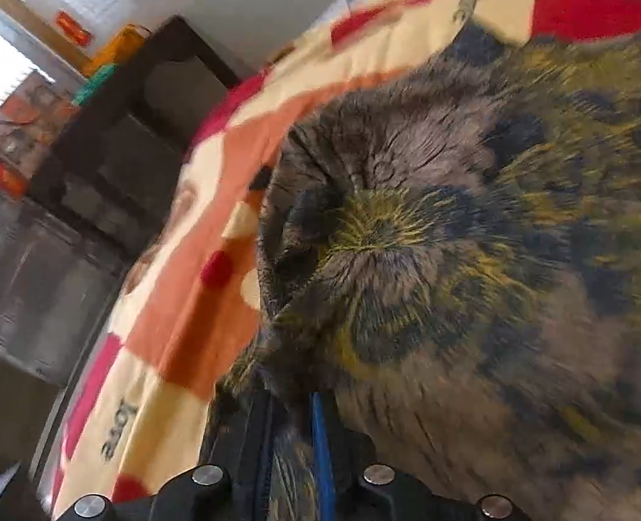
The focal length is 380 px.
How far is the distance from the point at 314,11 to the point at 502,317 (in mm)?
1358

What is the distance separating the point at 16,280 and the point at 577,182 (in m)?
2.333

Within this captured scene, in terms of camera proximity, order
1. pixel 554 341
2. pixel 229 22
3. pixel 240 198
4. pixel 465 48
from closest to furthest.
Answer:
pixel 554 341, pixel 465 48, pixel 240 198, pixel 229 22

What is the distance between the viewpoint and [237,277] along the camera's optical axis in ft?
0.878

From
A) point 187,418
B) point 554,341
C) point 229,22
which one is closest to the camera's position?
point 554,341

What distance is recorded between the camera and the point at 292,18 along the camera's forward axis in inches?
47.72

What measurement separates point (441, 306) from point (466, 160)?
0.239 ft

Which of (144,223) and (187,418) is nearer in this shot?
(187,418)

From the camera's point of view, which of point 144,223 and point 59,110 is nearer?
point 59,110

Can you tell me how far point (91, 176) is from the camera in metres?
1.316

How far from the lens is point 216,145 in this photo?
396 mm

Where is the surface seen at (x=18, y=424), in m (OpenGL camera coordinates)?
(-1.797, -0.926, -1.592)

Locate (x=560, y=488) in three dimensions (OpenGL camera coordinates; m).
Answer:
(0.088, -0.078, -0.099)

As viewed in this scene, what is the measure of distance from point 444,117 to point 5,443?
260.8 cm

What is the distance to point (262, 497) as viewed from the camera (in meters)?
0.072

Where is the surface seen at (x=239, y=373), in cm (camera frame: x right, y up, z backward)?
(-4.8, -6.7, -21.8)

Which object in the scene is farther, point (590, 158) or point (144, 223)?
point (144, 223)

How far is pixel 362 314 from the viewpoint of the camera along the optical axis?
7.56 inches

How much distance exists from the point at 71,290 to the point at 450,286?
7.490 feet

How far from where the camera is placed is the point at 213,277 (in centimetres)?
27.2

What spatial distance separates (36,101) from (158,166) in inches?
33.28

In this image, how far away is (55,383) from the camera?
1.795m

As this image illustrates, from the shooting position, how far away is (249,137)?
339mm
